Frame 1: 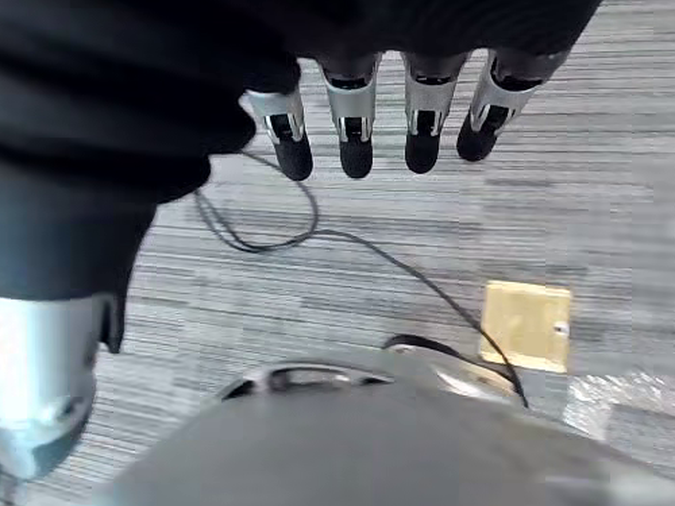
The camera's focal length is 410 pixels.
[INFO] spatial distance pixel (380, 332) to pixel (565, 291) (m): 0.258
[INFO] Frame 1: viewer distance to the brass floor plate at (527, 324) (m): 0.527
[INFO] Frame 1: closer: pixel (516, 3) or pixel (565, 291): pixel (516, 3)
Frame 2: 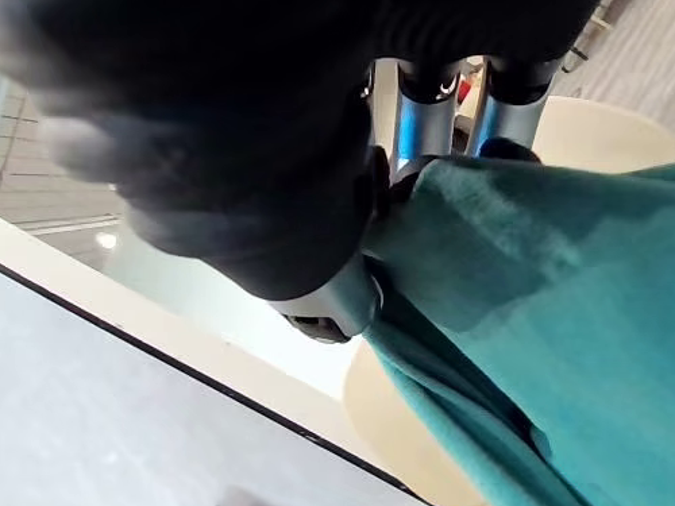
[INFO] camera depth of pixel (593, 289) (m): 0.078
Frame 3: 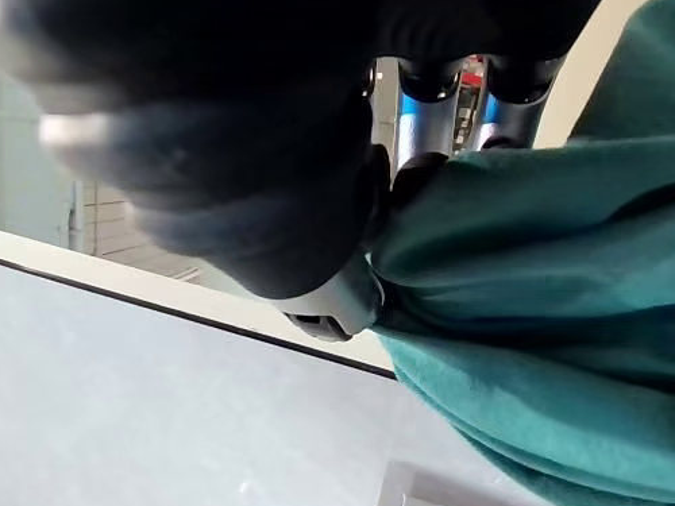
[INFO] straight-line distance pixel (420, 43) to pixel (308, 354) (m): 0.467
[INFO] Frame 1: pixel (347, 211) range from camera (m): 0.660
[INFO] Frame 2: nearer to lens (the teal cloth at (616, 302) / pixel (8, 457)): teal cloth at (616, 302)
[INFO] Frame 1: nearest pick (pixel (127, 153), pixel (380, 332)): pixel (127, 153)
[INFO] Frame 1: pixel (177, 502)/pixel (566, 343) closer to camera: pixel (177, 502)
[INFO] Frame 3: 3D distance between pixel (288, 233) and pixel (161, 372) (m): 0.535
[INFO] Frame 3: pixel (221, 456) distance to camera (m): 0.535
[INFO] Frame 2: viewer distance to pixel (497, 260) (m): 0.087
